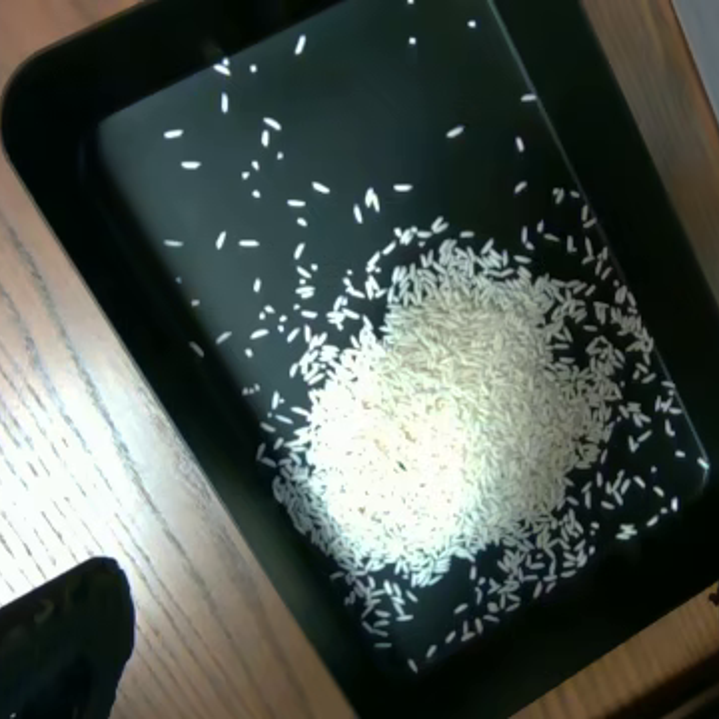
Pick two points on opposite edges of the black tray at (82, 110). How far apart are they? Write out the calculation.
True span ≈ 19.3 cm
Edge pixels: (185, 439), (645, 153)
Span in the image = √((645 - 185)² + (439 - 153)²) = 542 px
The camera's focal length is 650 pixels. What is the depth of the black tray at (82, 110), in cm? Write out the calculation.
Depth = focal length · true span / span in the image = 650 · 19.3 / 542 = 23.1 cm
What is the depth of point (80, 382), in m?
0.24
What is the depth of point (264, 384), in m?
0.24
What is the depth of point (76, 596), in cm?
8.2
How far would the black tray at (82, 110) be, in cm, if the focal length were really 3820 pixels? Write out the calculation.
Depth = focal length · true span / span in the image = 3820 · 19.3 / 542 = 136.0 cm
